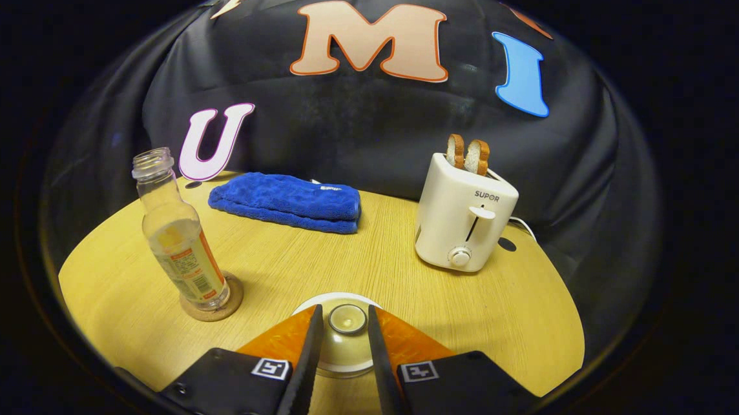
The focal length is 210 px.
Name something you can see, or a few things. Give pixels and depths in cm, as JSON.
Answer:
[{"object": "white toaster", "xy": [464, 215], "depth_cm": 26.2}, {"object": "round cork coaster", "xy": [215, 315], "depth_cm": 15.6}, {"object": "bottle", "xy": [177, 238], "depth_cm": 11.4}, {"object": "folded blue towel", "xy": [288, 202], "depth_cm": 38.0}]

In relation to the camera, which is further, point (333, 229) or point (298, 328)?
point (333, 229)

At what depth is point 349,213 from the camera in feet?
1.213

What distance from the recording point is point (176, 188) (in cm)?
11.8

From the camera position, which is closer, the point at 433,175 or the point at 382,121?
the point at 433,175

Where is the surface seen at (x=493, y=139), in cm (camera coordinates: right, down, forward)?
(32.0, -20.4, 44.0)

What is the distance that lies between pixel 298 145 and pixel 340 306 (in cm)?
53.3

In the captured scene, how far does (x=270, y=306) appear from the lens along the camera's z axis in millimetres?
199

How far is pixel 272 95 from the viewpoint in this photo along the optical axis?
464mm

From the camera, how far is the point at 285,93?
45.8 cm

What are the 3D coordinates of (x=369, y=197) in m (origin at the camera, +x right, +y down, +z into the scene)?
(0.001, -0.029, 0.547)

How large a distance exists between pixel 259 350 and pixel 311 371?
1.11 inches

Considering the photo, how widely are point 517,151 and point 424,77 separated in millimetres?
315

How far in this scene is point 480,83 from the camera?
378 millimetres

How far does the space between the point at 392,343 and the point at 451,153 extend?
35.0cm

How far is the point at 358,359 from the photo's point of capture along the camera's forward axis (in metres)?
0.110

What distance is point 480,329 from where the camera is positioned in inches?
7.77

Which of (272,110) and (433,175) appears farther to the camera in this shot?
(272,110)
